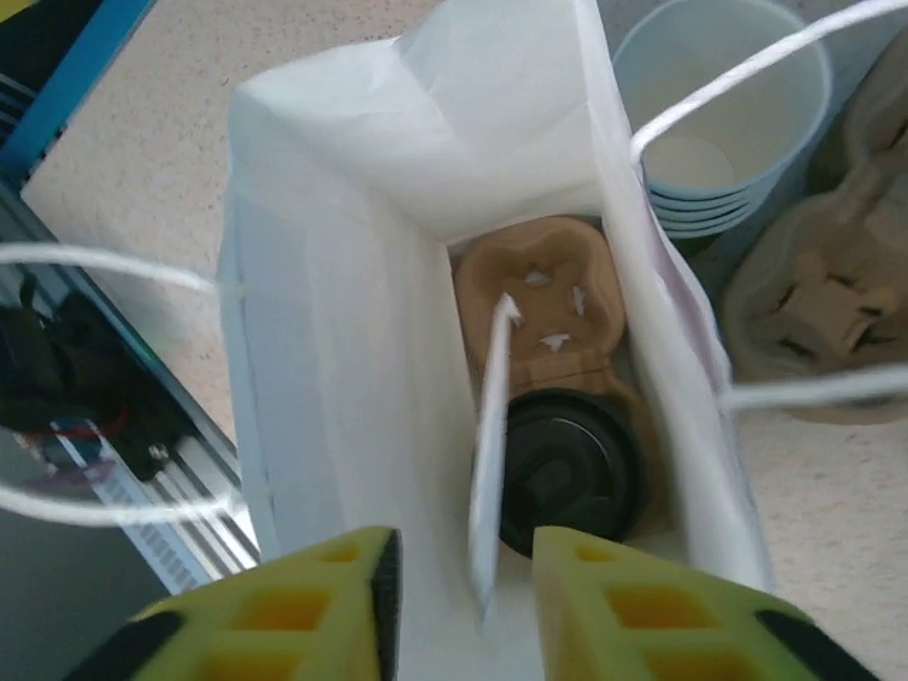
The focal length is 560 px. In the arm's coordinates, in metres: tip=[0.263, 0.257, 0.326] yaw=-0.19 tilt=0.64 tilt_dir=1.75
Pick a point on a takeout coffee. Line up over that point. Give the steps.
Takeout coffee: pixel (575, 470)
Going straight down, the gripper lands at: (562, 462)
Offset right in the picture ≈ 0.006 m
Offset up in the picture ≈ -0.003 m
Picture right, in the arm's axes = (cos(yaw), sin(yaw)) = (cos(-0.19), sin(-0.19)) = (0.982, -0.189)
Picture up, in the arm's axes = (-sin(yaw), cos(yaw)) = (0.189, 0.982)
Move = offset right × picture right + offset up × picture up = 0.006 × (0.982, -0.189) + (-0.003) × (0.189, 0.982) = (0.005, -0.004) m
Target = tip + move = (0.263, 0.257) + (0.005, -0.004) = (0.268, 0.253) m
Distance to move = √(0.005² + (-0.004)²) = 0.006 m
Lined up to begin with (within 0.02 m)? 0.006 < 0.02, so yes
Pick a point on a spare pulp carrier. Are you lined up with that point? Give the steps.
Spare pulp carrier: pixel (823, 298)
Going straight down, the gripper lands at: (562, 462)
Offset right in the picture ≈ 0.142 m
Offset up in the picture ≈ 0.087 m
Picture right, in the arm's axes = (cos(yaw), sin(yaw)) = (cos(-0.19), sin(-0.19)) = (0.982, -0.189)
Picture up, in the arm's axes = (-sin(yaw), cos(yaw)) = (0.189, 0.982)
Move = offset right × picture right + offset up × picture up = 0.142 × (0.982, -0.189) + 0.087 × (0.189, 0.982) = (0.156, 0.059) m
Target = tip + move = (0.263, 0.257) + (0.156, 0.059) = (0.419, 0.316) m
Distance to move = √(0.156² + 0.059²) = 0.167 m
Lined up (within 0.02 m)? 0.167 ≥ 0.02, so no
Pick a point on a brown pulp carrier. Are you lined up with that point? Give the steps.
Brown pulp carrier: pixel (536, 291)
Going straight down, the gripper lands at: (562, 462)
Offset right in the picture ≈ -0.026 m
Offset up in the picture ≈ 0.115 m
Picture right, in the arm's axes = (cos(yaw), sin(yaw)) = (cos(-0.19), sin(-0.19)) = (0.982, -0.189)
Picture up, in the arm's axes = (-sin(yaw), cos(yaw)) = (0.189, 0.982)
Move = offset right × picture right + offset up × picture up = -0.026 × (0.982, -0.189) + 0.115 × (0.189, 0.982) = (-0.004, 0.118) m
Target = tip + move = (0.263, 0.257) + (-0.004, 0.118) = (0.259, 0.375) m
Distance to move = √((-0.004)² + 0.118²) = 0.118 m
Lined up (within 0.02 m)? 0.118 ≥ 0.02, so no
